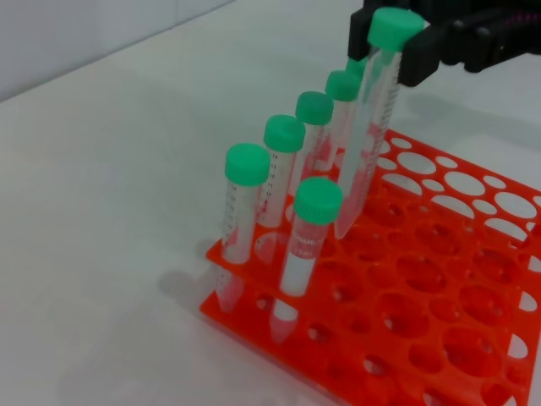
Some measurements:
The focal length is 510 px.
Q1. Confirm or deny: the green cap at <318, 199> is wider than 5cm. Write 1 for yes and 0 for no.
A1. 0

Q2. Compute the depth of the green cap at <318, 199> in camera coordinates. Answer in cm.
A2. Approximately 22.3cm.

